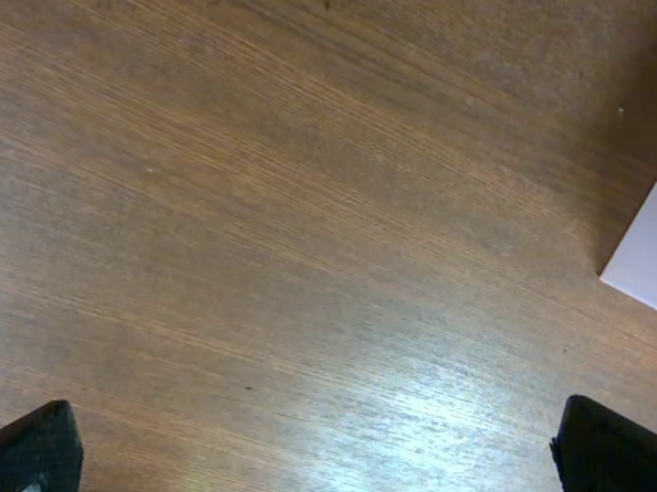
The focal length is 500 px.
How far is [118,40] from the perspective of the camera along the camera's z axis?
0.774ft

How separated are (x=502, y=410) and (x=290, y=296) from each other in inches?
7.02

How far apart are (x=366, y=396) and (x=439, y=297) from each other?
0.264 feet

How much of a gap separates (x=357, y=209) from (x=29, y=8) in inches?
7.37

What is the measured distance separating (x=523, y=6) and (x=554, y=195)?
0.111 metres

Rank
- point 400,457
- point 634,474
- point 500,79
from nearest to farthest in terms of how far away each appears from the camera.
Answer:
1. point 634,474
2. point 500,79
3. point 400,457

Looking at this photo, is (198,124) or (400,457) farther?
(400,457)

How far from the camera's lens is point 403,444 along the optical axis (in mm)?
339

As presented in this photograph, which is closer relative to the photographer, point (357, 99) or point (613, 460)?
point (613, 460)

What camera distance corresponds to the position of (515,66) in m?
0.279

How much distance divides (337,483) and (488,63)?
28.5 centimetres

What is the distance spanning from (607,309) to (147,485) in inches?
12.89

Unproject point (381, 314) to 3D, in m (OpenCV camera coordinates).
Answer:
(0.033, 0.042, 0.307)

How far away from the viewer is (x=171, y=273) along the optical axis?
0.274 meters

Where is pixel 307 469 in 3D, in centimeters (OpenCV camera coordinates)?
(-1.4, 15.0, 32.9)

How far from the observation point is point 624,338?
0.352 m

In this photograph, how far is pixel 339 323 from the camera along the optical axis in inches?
11.92

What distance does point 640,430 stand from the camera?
7.8cm

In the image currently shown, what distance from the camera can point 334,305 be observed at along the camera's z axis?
299mm

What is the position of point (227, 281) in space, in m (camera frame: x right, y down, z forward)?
(-0.057, 0.020, 0.281)

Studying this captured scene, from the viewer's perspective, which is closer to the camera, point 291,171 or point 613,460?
point 613,460

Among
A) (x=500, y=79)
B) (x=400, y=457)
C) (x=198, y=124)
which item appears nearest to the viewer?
(x=198, y=124)

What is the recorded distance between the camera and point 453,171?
0.289 metres
